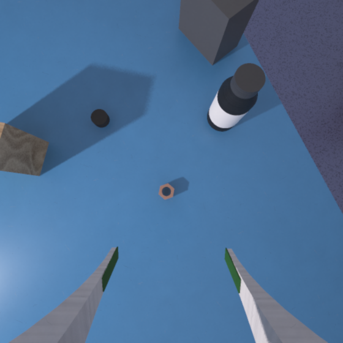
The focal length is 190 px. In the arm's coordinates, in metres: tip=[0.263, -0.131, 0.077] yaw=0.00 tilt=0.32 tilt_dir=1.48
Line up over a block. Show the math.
Block: at (215, 24)
Spot straight below the gripper: (168, 219)
Offset right in the picture ≈ 0.054 m
Offset up in the picture ≈ 0.240 m
Picture right, in the arm's axes = (cos(yaw), sin(yaw)) = (cos(0.00), sin(0.00)) = (1.000, 0.000)
Picture up, in the arm's axes = (-sin(yaw), cos(yaw)) = (0.000, 1.000)
Move = offset right · picture right + offset up · picture up = 0.054 · (1.000, 0.000) + 0.240 · (0.000, 1.000) = (0.054, 0.240) m
Goal = tip + move = (0.263, -0.131) + (0.054, 0.240) = (0.317, 0.109) m
Length of the move = √(0.054² + 0.240²) = 0.246 m
Lined up to begin with (within 0.02 m)? 0.246 ≥ 0.02, so no
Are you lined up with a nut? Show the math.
Nut: at (164, 186)
Spot straight below the gripper: (168, 219)
Offset right in the picture ≈ -0.005 m
Offset up in the picture ≈ 0.045 m
Picture right, in the arm's axes = (cos(yaw), sin(yaw)) = (cos(0.00), sin(0.00)) = (1.000, 0.000)
Picture up, in the arm's axes = (-sin(yaw), cos(yaw)) = (0.000, 1.000)
Move = offset right · picture right + offset up · picture up = -0.005 · (1.000, 0.000) + 0.045 · (0.000, 1.000) = (-0.005, 0.045) m
Goal = tip + move = (0.263, -0.131) + (-0.005, 0.045) = (0.258, -0.086) m
Length of the move = √((-0.005)² + 0.045²) = 0.045 m
Lined up (within 0.02 m)? 0.045 ≥ 0.02, so no
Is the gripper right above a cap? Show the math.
Cap: at (100, 118)
Spot straight below the gripper: (168, 219)
Offset right in the picture ≈ -0.096 m
Offset up in the picture ≈ 0.137 m
Picture right, in the arm's axes = (cos(yaw), sin(yaw)) = (cos(0.00), sin(0.00)) = (1.000, 0.000)
Picture up, in the arm's axes = (-sin(yaw), cos(yaw)) = (0.000, 1.000)
Move = offset right · picture right + offset up · picture up = -0.096 · (1.000, 0.000) + 0.137 · (0.000, 1.000) = (-0.096, 0.137) m
Goal = tip + move = (0.263, -0.131) + (-0.096, 0.137) = (0.167, 0.006) m
Length of the move = √((-0.096)² + 0.137²) = 0.167 m
Lined up (within 0.02 m)? 0.167 ≥ 0.02, so no
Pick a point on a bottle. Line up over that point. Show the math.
Bottle: at (235, 96)
Spot straight below the gripper: (168, 219)
Offset right in the picture ≈ 0.067 m
Offset up in the picture ≈ 0.135 m
Picture right, in the arm's axes = (cos(yaw), sin(yaw)) = (cos(0.00), sin(0.00)) = (1.000, 0.000)
Picture up, in the arm's axes = (-sin(yaw), cos(yaw)) = (0.000, 1.000)
Move = offset right · picture right + offset up · picture up = 0.067 · (1.000, 0.000) + 0.135 · (0.000, 1.000) = (0.067, 0.135) m
Goal = tip + move = (0.263, -0.131) + (0.067, 0.135) = (0.330, 0.004) m
Length of the move = √(0.067² + 0.135²) = 0.151 m
Lined up to begin with (within 0.02 m)? 0.151 ≥ 0.02, so no
